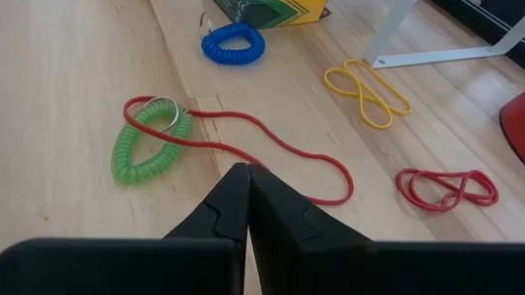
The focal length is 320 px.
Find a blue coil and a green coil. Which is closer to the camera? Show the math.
Blue coil: at (231, 57), depth: about 24.5 cm
Green coil: at (131, 174), depth: about 16.9 cm
Comparison: 16.9 < 24.5
Answer: green coil
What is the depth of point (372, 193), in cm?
19.5
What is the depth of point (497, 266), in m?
0.034
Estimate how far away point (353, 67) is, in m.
0.283
